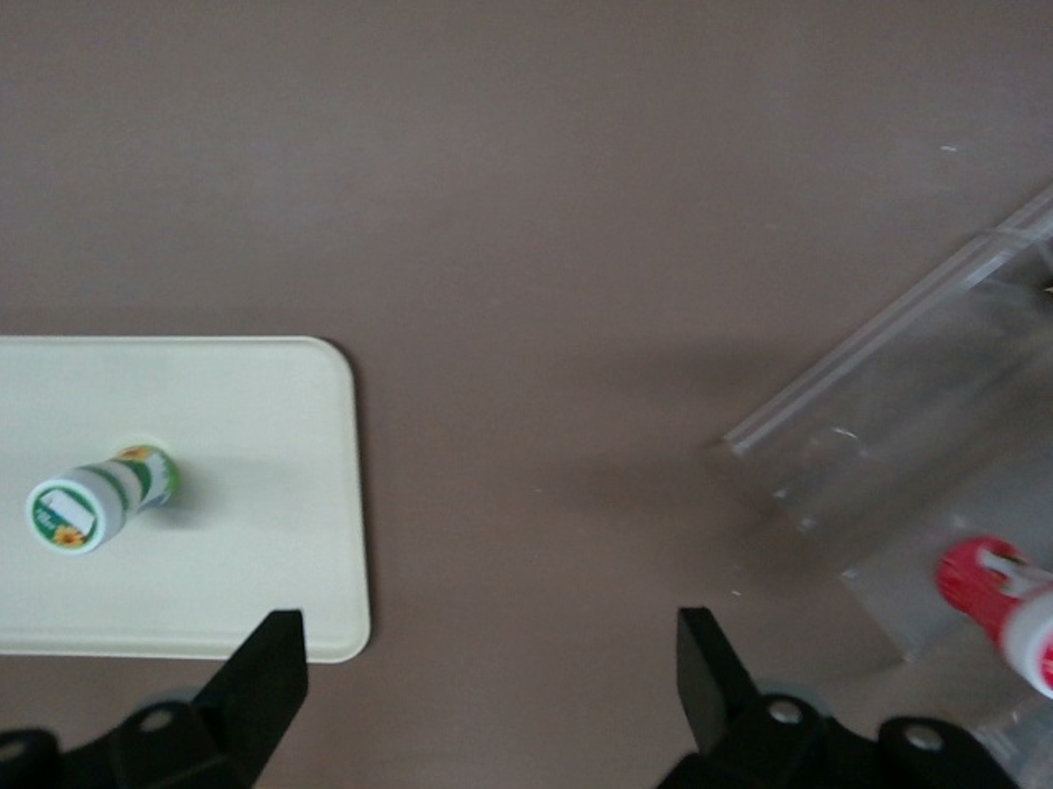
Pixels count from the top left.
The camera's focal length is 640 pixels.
- Measure the width of the green gum from the image. Answer in inches. Digits only.
= 1.9
- Tell me how far into the scene the green gum sits, measured from the camera. Answer in inches. Digits only.
= 16.3
- For this image, determine the depth of the tray. Answer in inches. Digits only.
= 18.9
